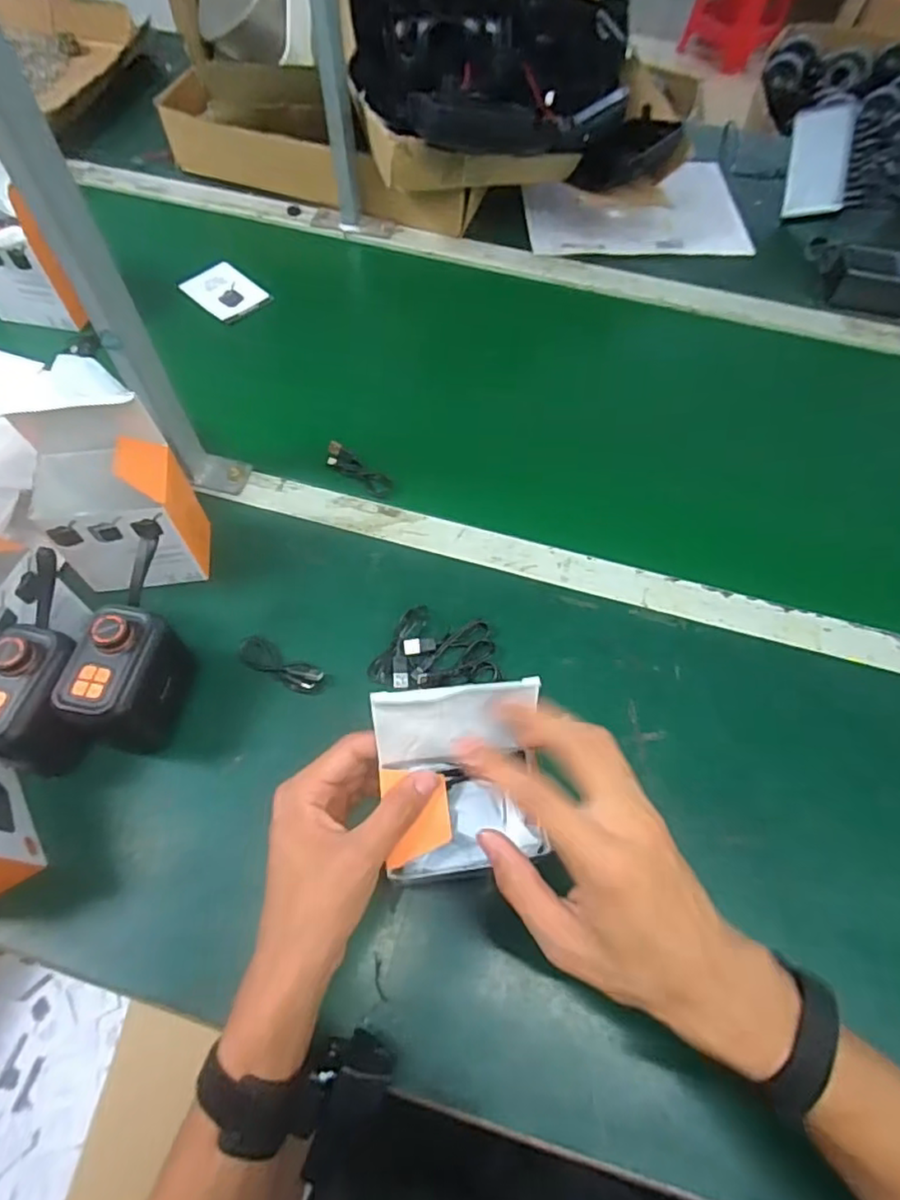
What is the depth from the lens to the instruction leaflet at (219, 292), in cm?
77.4
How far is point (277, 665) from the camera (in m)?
0.520
